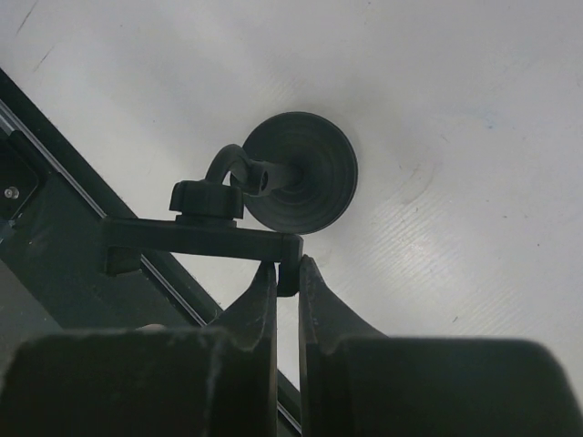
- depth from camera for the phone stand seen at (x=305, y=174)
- roughly 31.2 centimeters
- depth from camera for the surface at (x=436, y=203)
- roughly 31.0 centimeters
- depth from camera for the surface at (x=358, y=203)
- roughly 32.4 centimeters
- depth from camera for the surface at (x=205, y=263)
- roughly 36.2 centimeters
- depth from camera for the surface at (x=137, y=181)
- roughly 36.5 centimeters
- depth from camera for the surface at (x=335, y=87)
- roughly 31.4 centimeters
